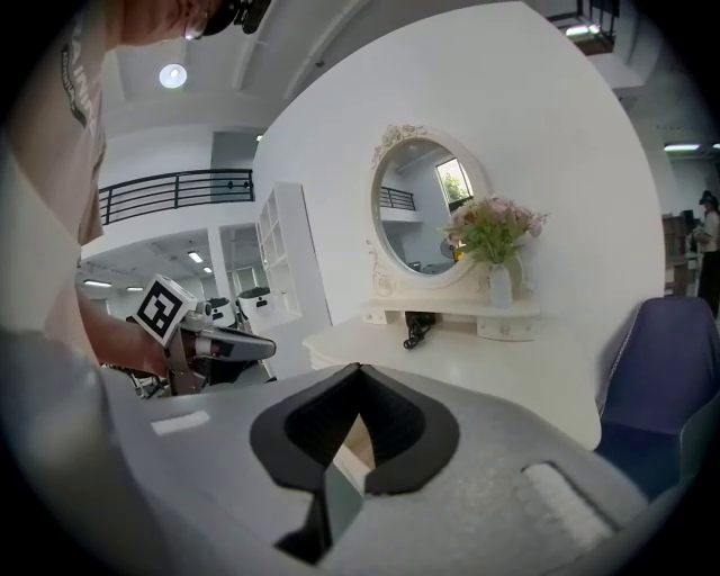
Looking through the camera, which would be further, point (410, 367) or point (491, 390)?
point (410, 367)

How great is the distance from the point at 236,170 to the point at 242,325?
9.760 feet

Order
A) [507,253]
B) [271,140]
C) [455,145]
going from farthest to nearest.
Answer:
[271,140], [455,145], [507,253]

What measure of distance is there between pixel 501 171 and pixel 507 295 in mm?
387

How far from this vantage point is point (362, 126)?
0.714 metres

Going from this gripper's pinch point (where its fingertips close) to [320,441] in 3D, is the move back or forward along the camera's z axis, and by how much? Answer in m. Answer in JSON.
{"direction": "back", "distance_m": 0.043}

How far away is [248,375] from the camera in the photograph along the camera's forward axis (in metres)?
1.799

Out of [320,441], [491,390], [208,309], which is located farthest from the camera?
[491,390]

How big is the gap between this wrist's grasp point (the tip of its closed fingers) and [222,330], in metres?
0.229

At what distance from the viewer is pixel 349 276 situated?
1.100 meters

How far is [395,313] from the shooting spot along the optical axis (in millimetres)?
774

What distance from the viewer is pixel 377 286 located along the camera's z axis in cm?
87.8

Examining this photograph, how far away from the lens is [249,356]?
0.199m

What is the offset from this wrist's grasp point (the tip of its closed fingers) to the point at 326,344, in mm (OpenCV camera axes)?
(-134, 197, 568)

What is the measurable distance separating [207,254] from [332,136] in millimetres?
4114

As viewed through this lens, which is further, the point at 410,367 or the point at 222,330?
the point at 410,367

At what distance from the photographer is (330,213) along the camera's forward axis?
1103 mm

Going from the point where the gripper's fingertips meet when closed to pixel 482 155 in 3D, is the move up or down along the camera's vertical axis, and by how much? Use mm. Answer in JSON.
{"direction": "up", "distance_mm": 475}

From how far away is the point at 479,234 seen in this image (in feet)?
1.259

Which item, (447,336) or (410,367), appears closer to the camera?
(410,367)

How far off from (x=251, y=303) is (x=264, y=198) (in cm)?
155.8

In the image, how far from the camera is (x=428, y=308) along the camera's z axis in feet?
1.895

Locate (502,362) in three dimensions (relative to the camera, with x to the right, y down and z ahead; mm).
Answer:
(334, 185, 313)

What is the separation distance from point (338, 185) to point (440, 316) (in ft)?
3.102

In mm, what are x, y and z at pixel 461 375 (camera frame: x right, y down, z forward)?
(230, 207, 328)

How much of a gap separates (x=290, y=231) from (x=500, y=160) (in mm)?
1336

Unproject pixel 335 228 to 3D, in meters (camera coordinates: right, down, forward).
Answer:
(-0.166, -0.368, 1.093)
